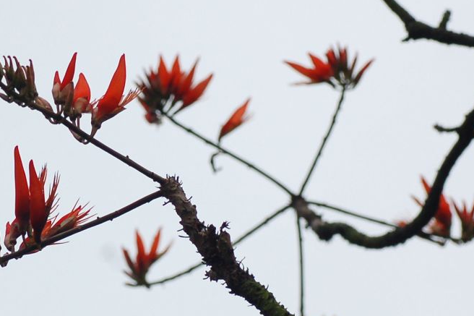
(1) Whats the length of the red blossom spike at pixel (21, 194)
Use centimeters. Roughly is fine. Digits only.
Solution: 6
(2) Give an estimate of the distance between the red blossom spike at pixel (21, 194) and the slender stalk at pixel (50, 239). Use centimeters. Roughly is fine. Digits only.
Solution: 4
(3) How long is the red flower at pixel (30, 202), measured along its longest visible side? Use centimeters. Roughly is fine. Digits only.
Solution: 6
